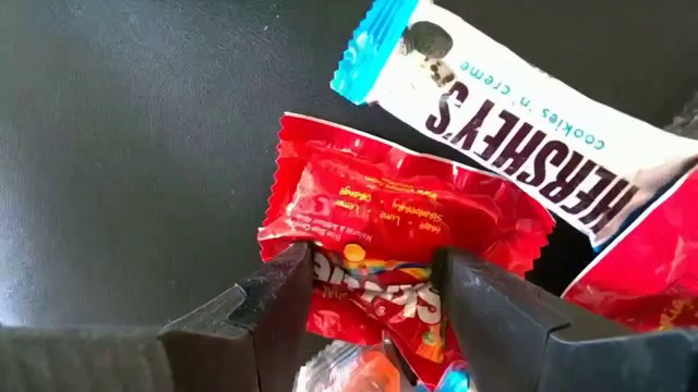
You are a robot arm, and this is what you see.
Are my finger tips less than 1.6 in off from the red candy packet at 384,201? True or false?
true
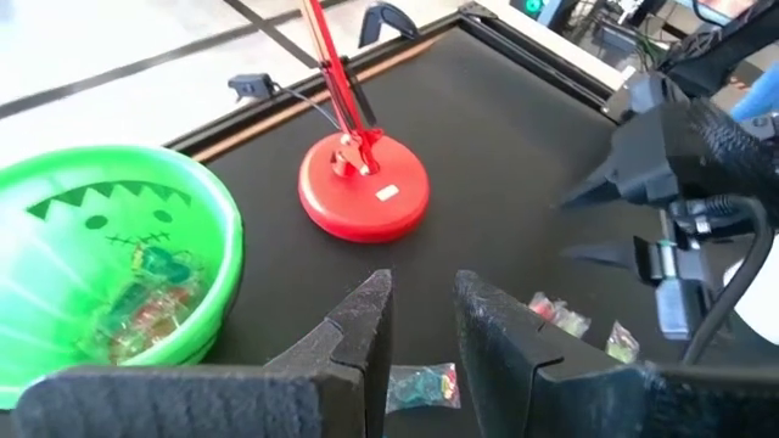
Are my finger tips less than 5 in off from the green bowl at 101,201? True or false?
false
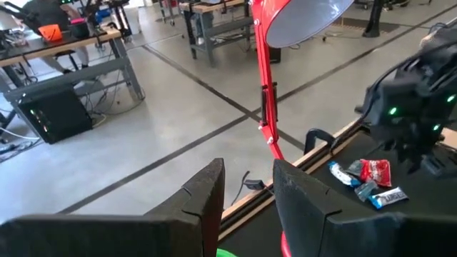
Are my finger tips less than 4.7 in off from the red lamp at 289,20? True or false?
false
